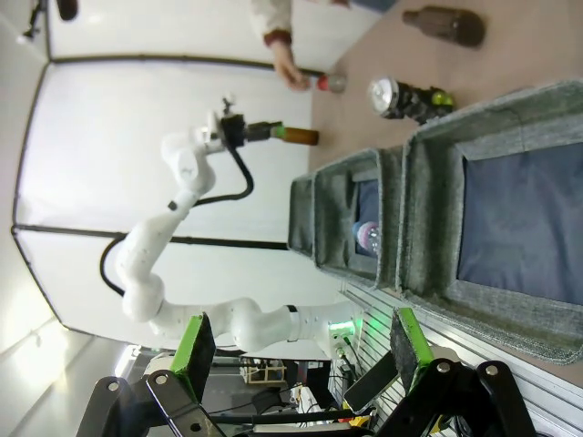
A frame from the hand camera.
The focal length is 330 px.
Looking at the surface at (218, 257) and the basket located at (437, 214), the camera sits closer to the basket located at (437, 214).
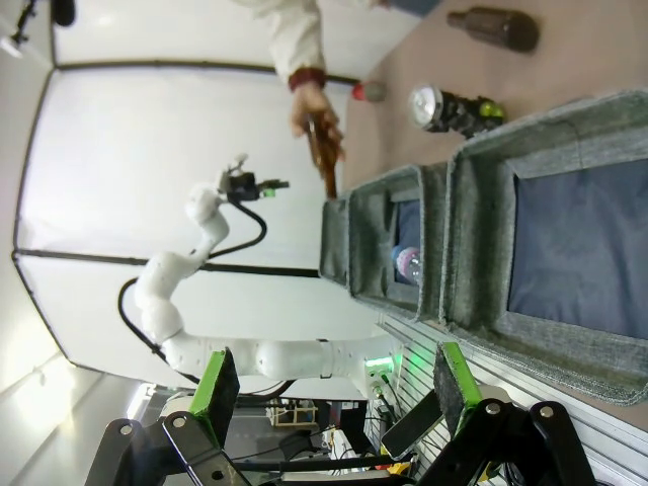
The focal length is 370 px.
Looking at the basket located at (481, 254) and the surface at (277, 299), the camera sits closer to the basket located at (481, 254).
